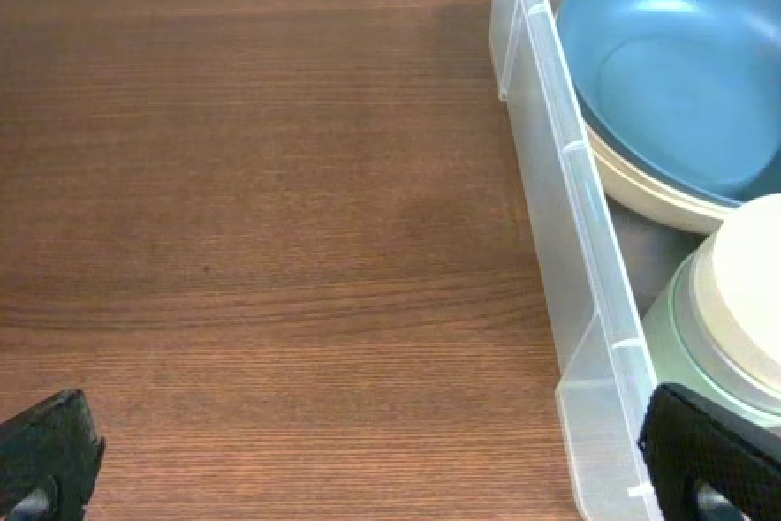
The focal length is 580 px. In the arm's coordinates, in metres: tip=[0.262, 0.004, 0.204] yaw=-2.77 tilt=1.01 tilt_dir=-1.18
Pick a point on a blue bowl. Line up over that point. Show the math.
Blue bowl: at (737, 80)
Going straight down, the gripper lands at: (381, 515)
Error right in the image ≈ 0.240 m
Error up in the image ≈ 0.260 m
Image right, in the arm's axes = (cos(yaw), sin(yaw)) = (cos(-2.77), sin(-2.77)) = (-0.932, -0.363)
Image up, in the arm's axes = (-sin(yaw), cos(yaw)) = (0.363, -0.932)
Move = error right × image right + error up × image up = 0.240 × (-0.932, -0.363) + 0.260 × (0.363, -0.932) = (-0.129, -0.329) m
Goal = tip + move = (0.262, 0.004) + (-0.129, -0.329) = (0.133, -0.325) m
Length of the move = √((-0.129)² + (-0.329)²) = 0.353 m
Lined up to begin with (within 0.02 m)? 0.353 ≥ 0.02, so no
